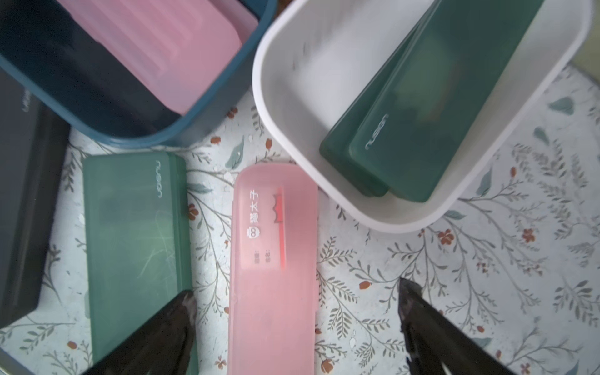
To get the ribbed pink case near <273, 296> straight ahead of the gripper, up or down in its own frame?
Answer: down
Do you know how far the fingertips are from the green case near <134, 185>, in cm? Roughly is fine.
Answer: 16 cm
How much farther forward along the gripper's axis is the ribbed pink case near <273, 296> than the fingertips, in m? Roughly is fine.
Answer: 0.06 m
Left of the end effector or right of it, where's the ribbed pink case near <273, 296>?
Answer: left
